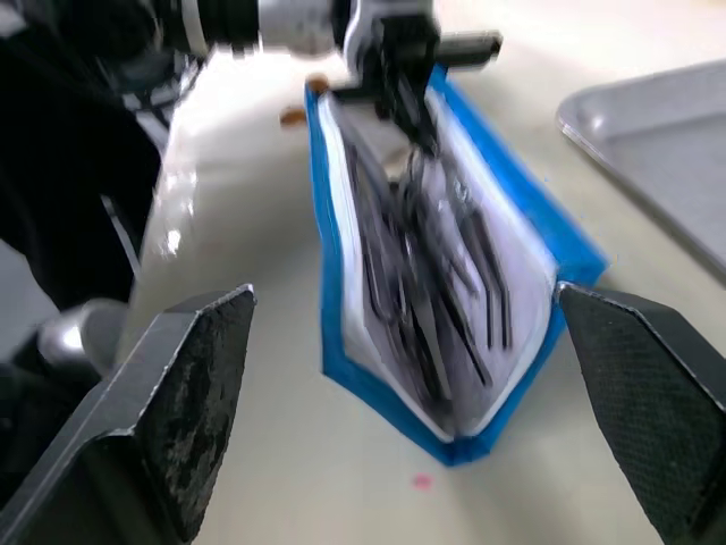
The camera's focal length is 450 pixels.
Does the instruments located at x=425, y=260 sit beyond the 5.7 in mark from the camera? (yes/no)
Yes
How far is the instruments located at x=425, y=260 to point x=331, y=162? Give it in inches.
2.5 in
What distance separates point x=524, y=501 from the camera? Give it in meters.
0.148 m
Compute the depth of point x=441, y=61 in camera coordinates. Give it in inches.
10.4 in
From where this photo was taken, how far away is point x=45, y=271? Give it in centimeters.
81.0 cm
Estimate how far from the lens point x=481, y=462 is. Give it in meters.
0.158 m
